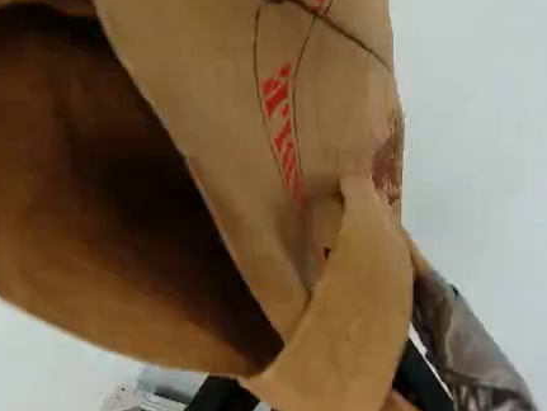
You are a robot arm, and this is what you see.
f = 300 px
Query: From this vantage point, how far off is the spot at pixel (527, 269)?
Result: About 52.1cm
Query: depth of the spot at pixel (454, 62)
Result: About 44.0cm
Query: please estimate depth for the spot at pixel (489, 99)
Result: About 44.8cm
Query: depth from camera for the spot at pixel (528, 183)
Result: About 47.7cm
